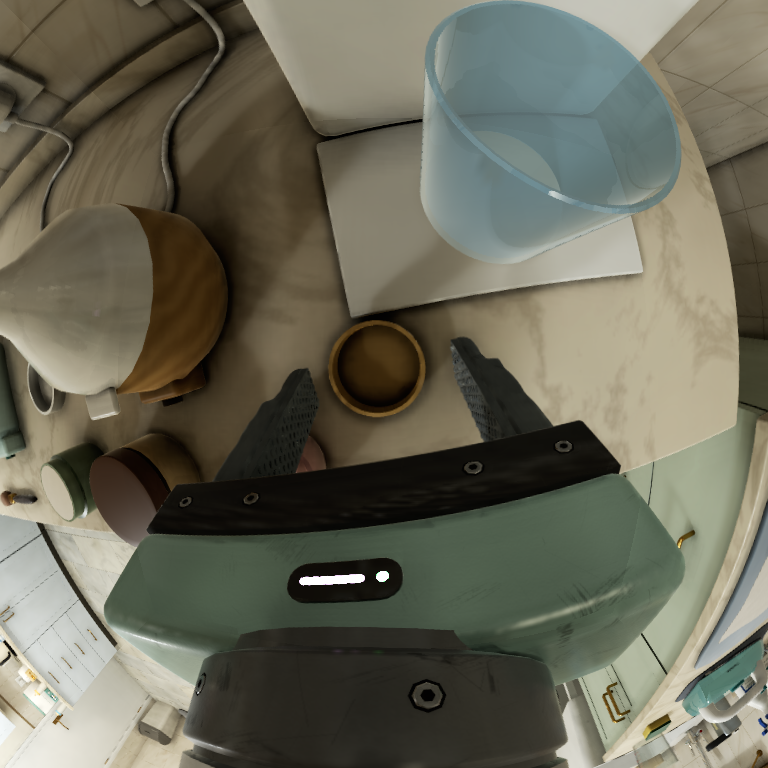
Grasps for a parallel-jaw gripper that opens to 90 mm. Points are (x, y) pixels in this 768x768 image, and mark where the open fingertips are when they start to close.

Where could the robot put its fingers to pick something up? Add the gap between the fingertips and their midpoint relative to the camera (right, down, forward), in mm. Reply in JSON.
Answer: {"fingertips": [[325, 333], [431, 400]], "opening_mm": 82, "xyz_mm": [-4, -11, 219]}

